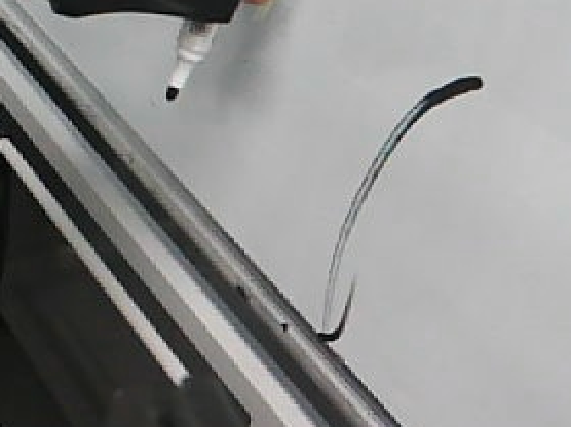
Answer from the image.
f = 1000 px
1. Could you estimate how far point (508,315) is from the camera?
~36.2 centimetres
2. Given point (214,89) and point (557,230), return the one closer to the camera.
Point (557,230)
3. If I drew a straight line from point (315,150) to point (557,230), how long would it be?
~11.6 centimetres
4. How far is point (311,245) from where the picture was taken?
~43.8 centimetres
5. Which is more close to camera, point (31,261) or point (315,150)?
Point (315,150)
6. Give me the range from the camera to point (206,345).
~51.0 centimetres
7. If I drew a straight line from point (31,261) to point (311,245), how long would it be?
~33.0 centimetres
